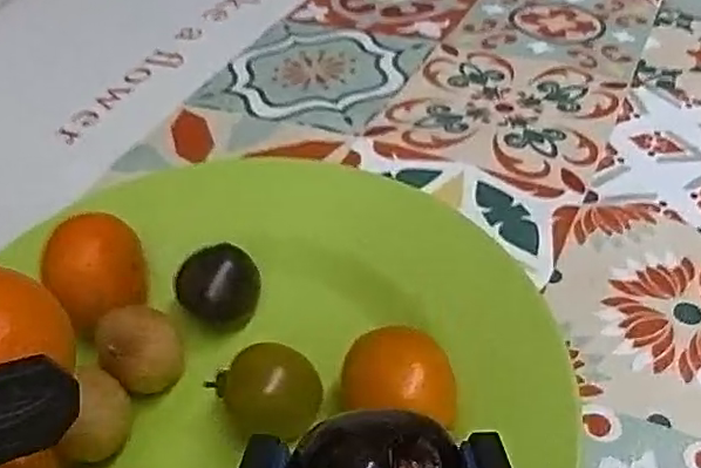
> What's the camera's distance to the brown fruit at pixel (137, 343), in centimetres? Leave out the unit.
20.2
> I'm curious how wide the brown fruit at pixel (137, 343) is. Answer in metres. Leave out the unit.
0.028
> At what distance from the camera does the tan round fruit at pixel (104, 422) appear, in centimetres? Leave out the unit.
19.0
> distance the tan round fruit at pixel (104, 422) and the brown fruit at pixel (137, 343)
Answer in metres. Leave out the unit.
0.026
